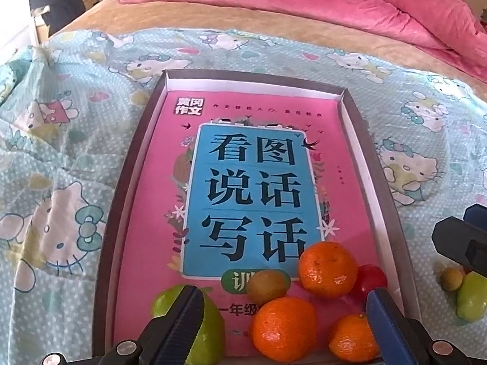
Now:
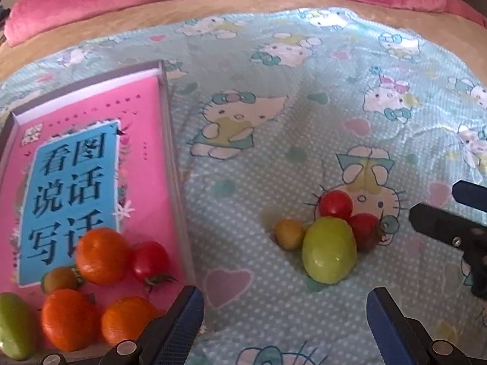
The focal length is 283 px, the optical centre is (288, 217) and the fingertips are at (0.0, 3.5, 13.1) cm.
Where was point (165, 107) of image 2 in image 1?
[361, 140]
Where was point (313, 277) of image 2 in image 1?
[460, 314]
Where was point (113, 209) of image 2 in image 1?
[318, 224]
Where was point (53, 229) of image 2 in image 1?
[241, 224]
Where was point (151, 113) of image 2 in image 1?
[338, 138]
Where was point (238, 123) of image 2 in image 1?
[406, 174]
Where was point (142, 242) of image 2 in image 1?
[367, 264]
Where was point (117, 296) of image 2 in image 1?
[339, 311]
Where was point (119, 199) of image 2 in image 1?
[322, 215]
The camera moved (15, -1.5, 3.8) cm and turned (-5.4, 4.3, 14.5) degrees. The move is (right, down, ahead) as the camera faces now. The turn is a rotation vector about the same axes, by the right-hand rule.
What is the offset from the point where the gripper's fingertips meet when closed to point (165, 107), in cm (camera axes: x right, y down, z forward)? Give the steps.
Match in image 1: (361, 140)
Lens distortion: too large to triangulate
Estimated depth ≈ 23.9 cm
Right of the camera ≈ -11.8 cm
Down from the camera ≈ -10.5 cm
From the fingertips = (right, down, depth) − fingertips = (-11.8, -10.5, 23.9) − (0.0, 3.5, 13.1) = (-11.8, -14.0, 10.8) cm
Between the fingers? no
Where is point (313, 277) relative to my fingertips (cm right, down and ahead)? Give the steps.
Match in image 1: (460, 314)
Lens distortion: too large to triangulate
Estimated depth ≈ 20.2 cm
Right of the camera = (x − centre x) × depth / focal length = (313 − 288) × 20.2 / 283 = 1.8 cm
Down from the camera = (y − centre y) × depth / focal length = (277 − 217) × 20.2 / 283 = 4.3 cm
From the fingertips = (right, down, depth) − fingertips = (1.8, 4.3, 20.2) − (0.0, 3.5, 13.1) = (1.8, 0.8, 7.1) cm
Between the fingers? no
